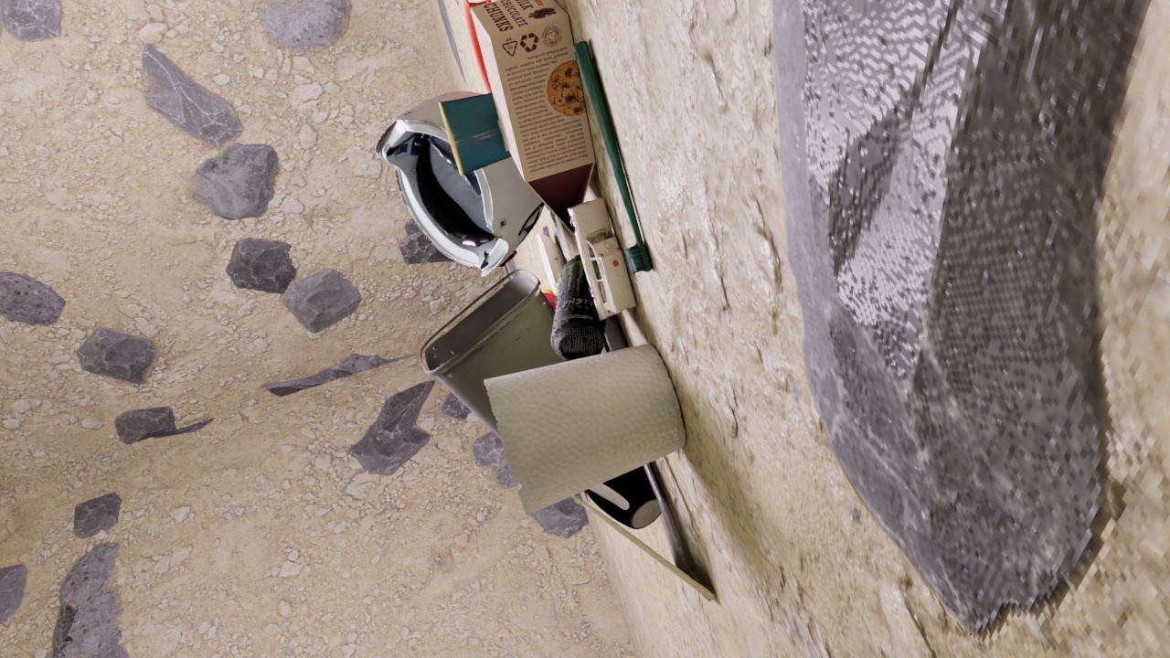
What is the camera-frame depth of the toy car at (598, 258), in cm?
80.0
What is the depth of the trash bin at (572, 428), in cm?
79.3
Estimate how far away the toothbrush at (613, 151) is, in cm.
67.6
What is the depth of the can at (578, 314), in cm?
86.4
